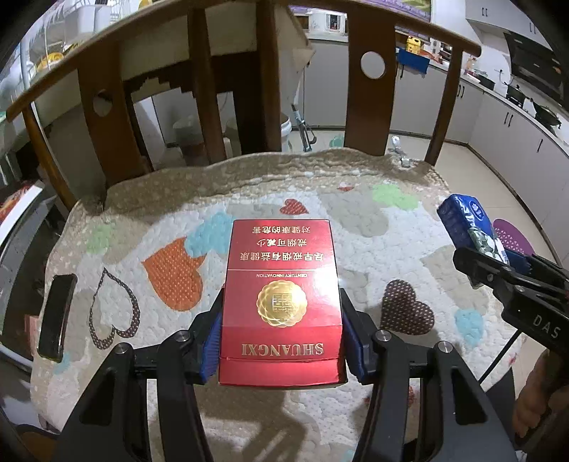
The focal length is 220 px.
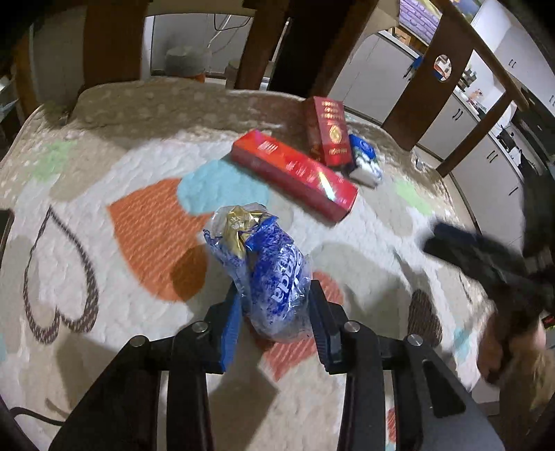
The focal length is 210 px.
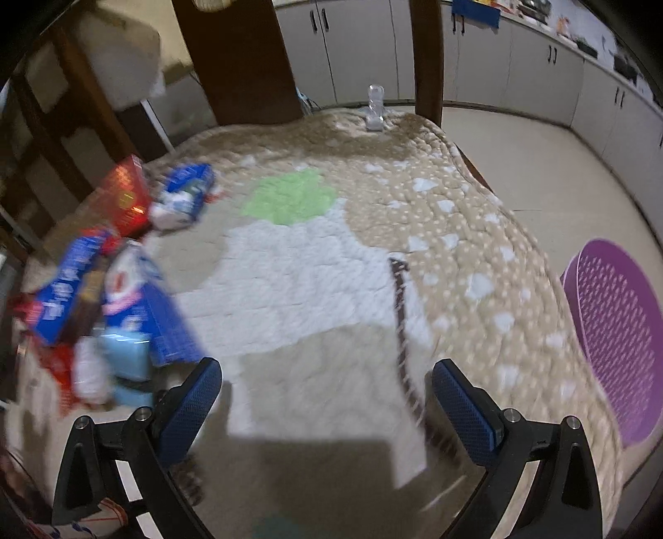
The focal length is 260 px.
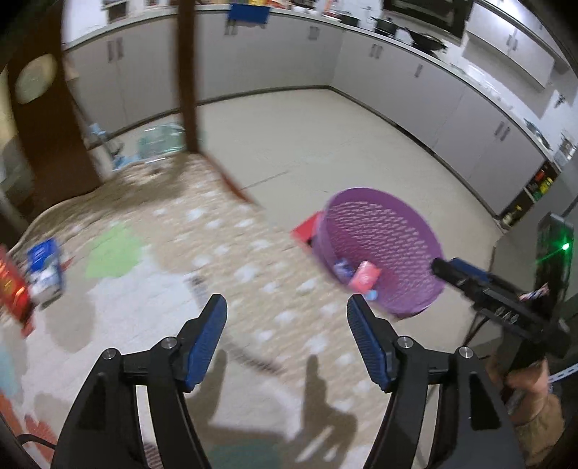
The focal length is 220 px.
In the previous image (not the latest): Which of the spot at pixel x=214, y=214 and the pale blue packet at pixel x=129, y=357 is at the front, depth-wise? I'd say the pale blue packet at pixel x=129, y=357.
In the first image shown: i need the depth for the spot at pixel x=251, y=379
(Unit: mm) It's roughly 74 mm from the lens.
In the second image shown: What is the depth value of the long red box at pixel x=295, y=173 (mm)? Approximately 197 mm.
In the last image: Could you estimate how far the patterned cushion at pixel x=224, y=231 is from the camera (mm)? It's 228 mm away.
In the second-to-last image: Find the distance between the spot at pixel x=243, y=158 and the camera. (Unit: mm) Close to 262 mm.
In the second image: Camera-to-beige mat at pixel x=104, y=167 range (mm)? It's about 170 mm away.
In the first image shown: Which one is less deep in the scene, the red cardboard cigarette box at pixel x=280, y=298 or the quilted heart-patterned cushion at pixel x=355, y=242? The red cardboard cigarette box is closer.
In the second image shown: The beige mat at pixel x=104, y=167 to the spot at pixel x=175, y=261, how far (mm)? Around 147 mm.
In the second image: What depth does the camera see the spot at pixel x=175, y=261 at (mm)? About 149 mm.
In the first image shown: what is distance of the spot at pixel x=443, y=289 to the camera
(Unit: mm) I'd estimate 223 mm.
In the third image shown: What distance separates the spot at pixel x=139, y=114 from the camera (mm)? Maybe 208 mm.
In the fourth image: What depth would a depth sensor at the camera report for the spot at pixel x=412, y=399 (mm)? About 43 mm.
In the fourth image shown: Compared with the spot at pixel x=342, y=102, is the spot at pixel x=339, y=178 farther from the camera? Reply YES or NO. NO
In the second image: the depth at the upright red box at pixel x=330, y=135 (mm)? 231 mm from the camera.
